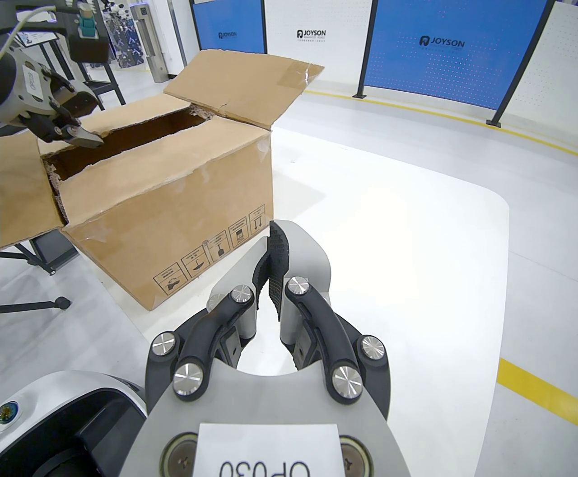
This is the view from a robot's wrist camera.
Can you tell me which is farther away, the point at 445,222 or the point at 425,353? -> The point at 445,222.
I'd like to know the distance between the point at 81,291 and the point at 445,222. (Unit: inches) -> Approx. 57.0 in.
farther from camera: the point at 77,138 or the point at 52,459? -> The point at 52,459.
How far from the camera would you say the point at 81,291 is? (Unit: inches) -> Approx. 41.7 in.
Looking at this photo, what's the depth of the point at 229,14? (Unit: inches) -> Approx. 110.5 in.
